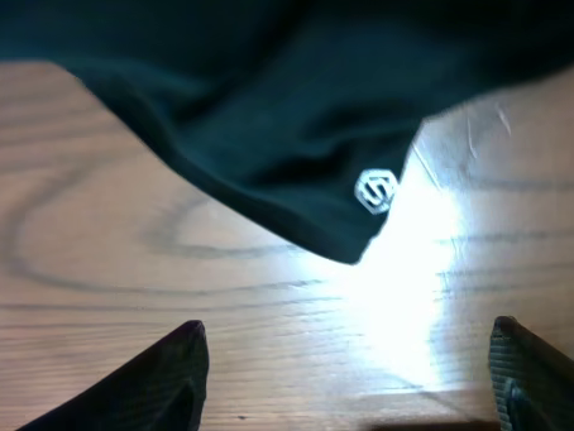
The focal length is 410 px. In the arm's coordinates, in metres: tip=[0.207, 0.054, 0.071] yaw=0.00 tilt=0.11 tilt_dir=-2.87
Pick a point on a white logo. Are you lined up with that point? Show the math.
White logo: at (376, 188)
Spot straight below the gripper: (365, 209)
Gap right in the image ~ 0.004 m
Gap up in the image ~ 0.008 m
Image right, in the arm's axes = (cos(yaw), sin(yaw)) = (cos(0.00), sin(0.00)) = (1.000, 0.000)
Image up, in the arm's axes = (-sin(yaw), cos(yaw)) = (0.000, 1.000)
Move = gap right * image right + gap up * image up = 0.004 * (1.000, 0.000) + 0.008 * (0.000, 1.000) = (0.004, 0.008) m
Target = tip + move = (0.207, 0.054) + (0.004, 0.008) = (0.211, 0.062) m
Distance to move = sqrt(0.004**2 + 0.008**2) = 0.009 m
Lined up (within 0.02 m)? 0.009 < 0.02, so yes
